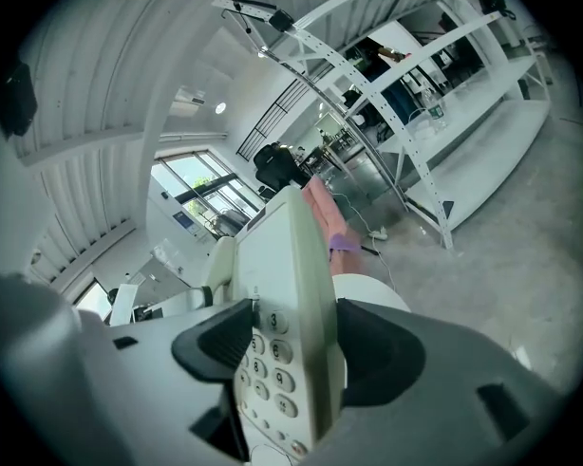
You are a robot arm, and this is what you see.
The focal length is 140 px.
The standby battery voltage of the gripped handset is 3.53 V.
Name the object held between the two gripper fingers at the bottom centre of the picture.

It is a pale handset with numbered buttons, like a cordless phone.

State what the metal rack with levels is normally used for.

Storing things

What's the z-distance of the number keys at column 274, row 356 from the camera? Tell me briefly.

Roughly 0.08m.

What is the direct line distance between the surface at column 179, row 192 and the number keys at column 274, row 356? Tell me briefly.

Roughly 4.83m.

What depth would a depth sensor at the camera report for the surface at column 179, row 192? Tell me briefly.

About 3.44m from the camera.

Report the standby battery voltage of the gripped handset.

3.53 V

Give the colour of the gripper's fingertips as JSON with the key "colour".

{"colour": "black"}

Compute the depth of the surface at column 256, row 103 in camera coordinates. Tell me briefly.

Roughly 4.68m from the viewpoint.

